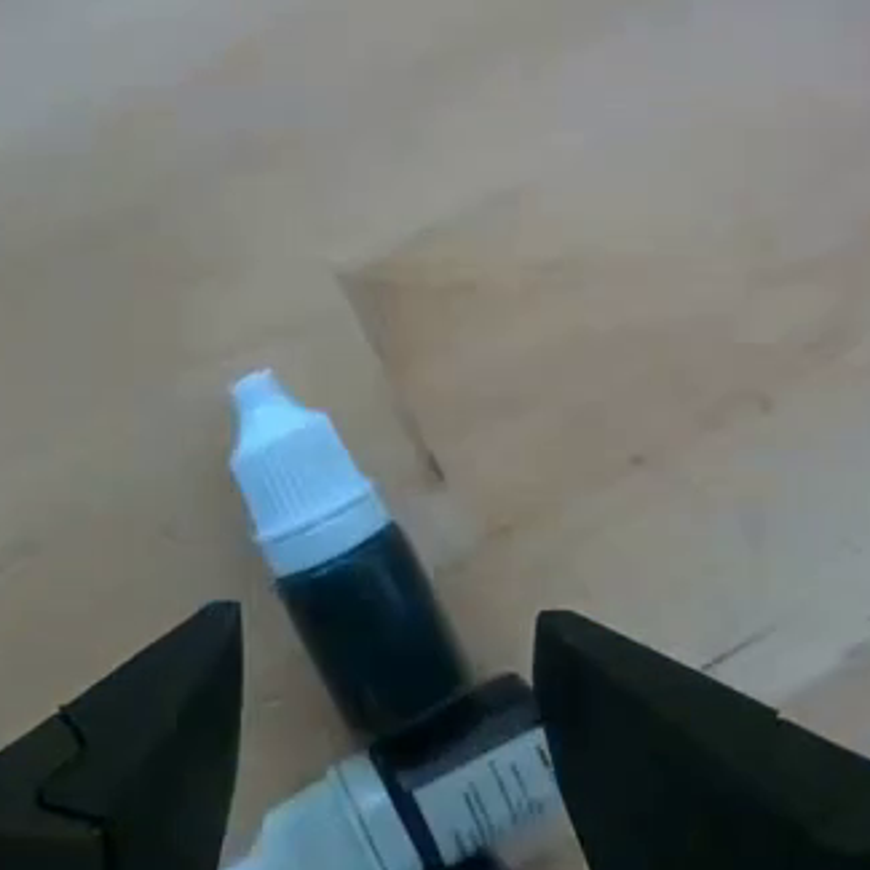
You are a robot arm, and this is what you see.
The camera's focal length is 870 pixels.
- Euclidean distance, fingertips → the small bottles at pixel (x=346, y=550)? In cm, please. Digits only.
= 1.3
